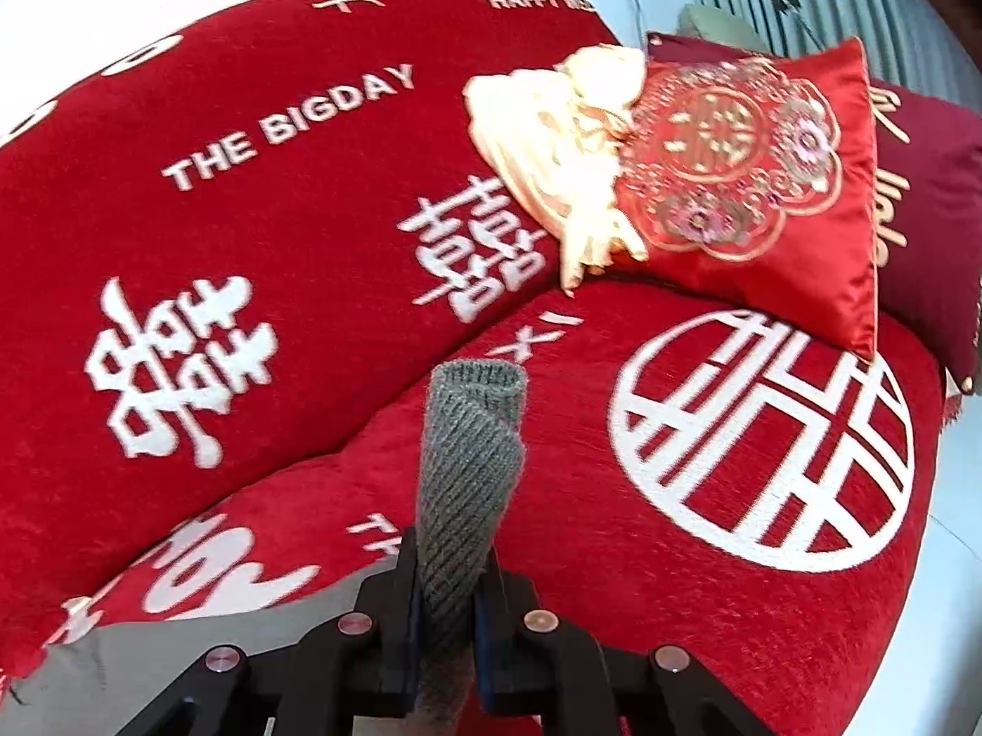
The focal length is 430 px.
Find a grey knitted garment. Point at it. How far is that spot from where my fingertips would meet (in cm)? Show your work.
Where the fingertips would meet: at (447, 550), depth ≈ 12.9 cm
Grey knitted garment: at (472, 460), depth ≈ 7.4 cm
Forward = object depth − fingertip depth = 7.4 − 12.9 = -5.5 cm
Right of the fingertips ≈ 0.4 cm
Down from the fingertips ≈ -3.2 cm
Straight-line distance = √(forward² + right² + down²) = √((-5.5)² + 0.4² + (-3.2)²) = 6.4 cm
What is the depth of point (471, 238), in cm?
45.0
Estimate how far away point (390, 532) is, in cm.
34.9
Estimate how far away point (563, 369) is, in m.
0.395
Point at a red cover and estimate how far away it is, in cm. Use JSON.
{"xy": [241, 234], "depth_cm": 37.0}
